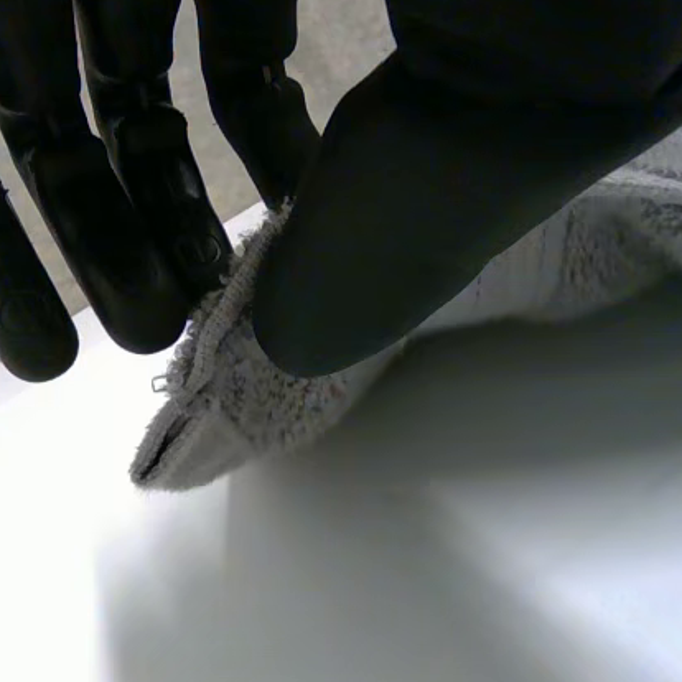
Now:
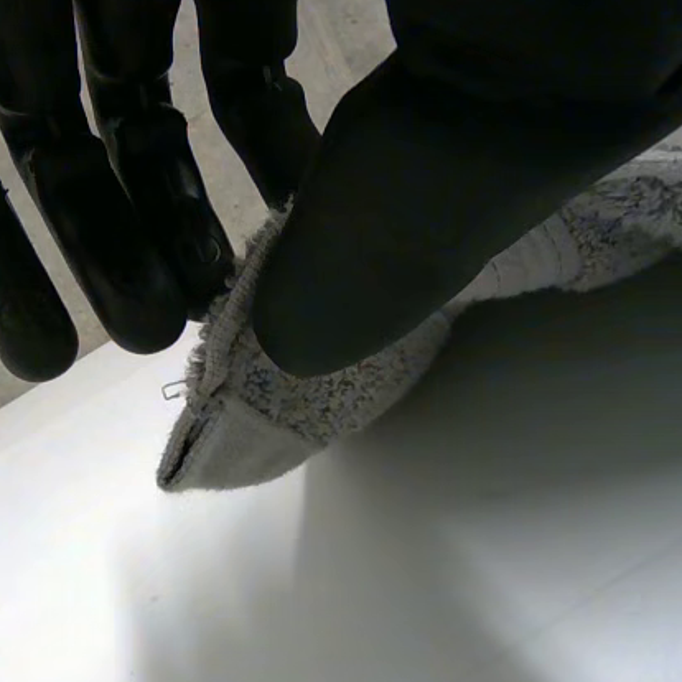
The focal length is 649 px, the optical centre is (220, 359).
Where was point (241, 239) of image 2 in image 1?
hidden
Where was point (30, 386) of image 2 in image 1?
out of view
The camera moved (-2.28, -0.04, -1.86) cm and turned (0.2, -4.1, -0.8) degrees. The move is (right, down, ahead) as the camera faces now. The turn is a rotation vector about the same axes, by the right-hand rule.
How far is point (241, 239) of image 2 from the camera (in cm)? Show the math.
In image 1: hidden, so can't triangulate
Depth by eye ≈ 67.1 cm
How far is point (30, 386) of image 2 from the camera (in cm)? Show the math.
In image 1: out of view, so can't triangulate
Depth by eye ≈ 65.9 cm
